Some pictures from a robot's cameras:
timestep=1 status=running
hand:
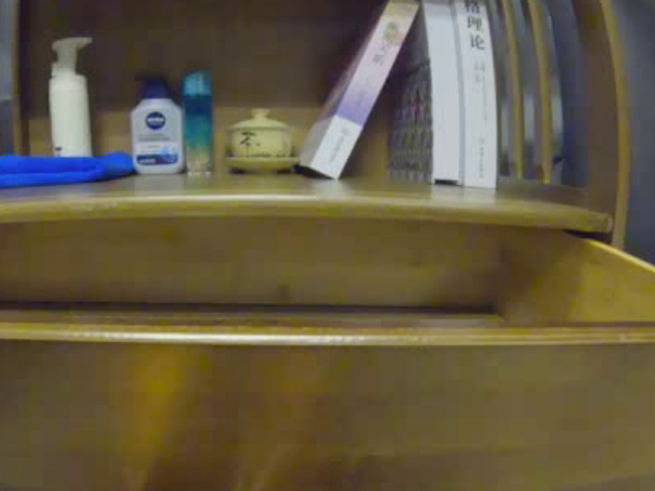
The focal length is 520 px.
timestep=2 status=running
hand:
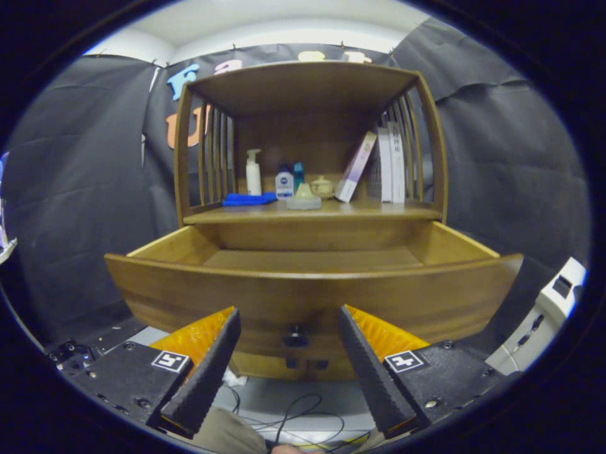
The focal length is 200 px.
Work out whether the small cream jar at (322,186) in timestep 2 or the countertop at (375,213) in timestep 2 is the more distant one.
small cream jar

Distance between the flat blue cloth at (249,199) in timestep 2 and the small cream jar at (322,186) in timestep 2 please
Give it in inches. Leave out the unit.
8.8

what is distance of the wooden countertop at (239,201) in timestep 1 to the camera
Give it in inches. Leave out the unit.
12.3

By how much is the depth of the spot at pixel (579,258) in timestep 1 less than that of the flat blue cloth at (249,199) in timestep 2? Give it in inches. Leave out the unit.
9.6

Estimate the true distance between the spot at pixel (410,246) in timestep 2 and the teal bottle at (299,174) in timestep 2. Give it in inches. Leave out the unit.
16.7

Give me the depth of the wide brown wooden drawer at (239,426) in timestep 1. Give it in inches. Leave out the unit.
4.6

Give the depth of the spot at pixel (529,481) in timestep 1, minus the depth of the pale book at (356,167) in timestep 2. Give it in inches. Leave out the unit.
-15.1

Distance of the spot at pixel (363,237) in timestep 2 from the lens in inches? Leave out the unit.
18.3

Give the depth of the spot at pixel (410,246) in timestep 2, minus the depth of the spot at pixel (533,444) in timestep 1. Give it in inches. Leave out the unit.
12.1

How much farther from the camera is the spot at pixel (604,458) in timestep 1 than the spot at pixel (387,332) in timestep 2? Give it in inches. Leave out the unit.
1.5

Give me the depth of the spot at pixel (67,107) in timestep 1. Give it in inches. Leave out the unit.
20.4

